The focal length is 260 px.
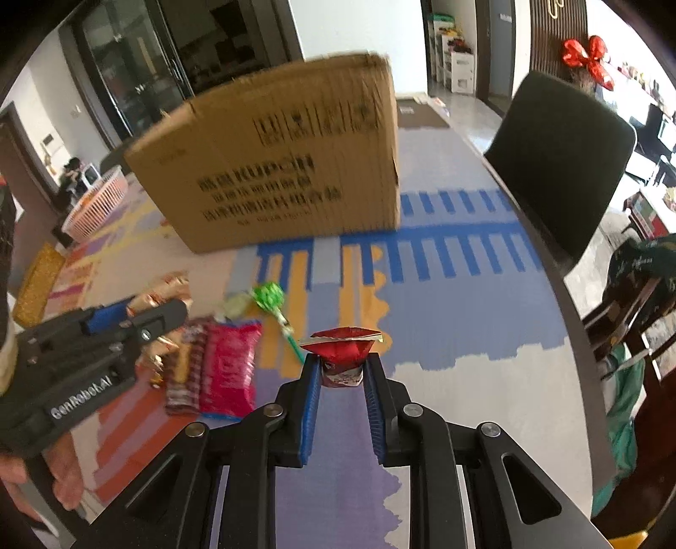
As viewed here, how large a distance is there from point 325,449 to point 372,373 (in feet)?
0.312

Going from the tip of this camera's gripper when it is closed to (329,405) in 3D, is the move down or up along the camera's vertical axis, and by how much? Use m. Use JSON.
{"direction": "down", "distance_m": 0.043}

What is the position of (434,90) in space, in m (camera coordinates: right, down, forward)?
(1.217, -2.623, 2.502)

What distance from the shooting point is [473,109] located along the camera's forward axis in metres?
2.088

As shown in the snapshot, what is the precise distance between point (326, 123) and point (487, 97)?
365.7 cm

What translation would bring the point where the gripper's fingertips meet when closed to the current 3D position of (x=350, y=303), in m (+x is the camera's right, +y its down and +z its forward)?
(0.006, -0.026, 0.081)

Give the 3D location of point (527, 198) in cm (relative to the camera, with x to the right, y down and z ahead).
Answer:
(50.1, -25.0, 54.0)

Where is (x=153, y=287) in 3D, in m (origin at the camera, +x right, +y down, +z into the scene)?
(-0.118, -0.002, 0.133)

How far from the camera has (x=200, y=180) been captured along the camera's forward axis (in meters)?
0.183

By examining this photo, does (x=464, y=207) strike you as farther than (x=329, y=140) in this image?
Yes

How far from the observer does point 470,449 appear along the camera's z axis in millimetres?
59

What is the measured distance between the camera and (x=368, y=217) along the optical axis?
224mm

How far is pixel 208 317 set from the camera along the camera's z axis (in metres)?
0.224

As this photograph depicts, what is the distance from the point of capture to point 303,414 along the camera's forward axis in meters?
0.074

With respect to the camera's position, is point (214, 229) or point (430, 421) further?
point (214, 229)

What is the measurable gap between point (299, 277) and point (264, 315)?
4.7 centimetres

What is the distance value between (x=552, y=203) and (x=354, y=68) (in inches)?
23.94

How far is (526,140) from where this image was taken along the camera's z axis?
462mm

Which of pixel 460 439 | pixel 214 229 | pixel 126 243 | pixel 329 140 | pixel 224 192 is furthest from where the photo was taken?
pixel 126 243

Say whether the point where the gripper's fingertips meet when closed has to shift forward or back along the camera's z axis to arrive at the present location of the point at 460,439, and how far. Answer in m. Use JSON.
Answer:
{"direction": "back", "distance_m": 0.066}

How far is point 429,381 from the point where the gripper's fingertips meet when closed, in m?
0.076

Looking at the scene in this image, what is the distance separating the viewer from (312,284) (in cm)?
22.6

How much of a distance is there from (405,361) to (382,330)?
0.030m

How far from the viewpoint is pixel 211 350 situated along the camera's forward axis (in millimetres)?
190

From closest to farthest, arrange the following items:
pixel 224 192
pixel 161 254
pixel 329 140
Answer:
1. pixel 329 140
2. pixel 224 192
3. pixel 161 254

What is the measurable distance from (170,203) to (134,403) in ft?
0.677

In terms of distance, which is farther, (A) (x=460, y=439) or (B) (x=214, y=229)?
(B) (x=214, y=229)
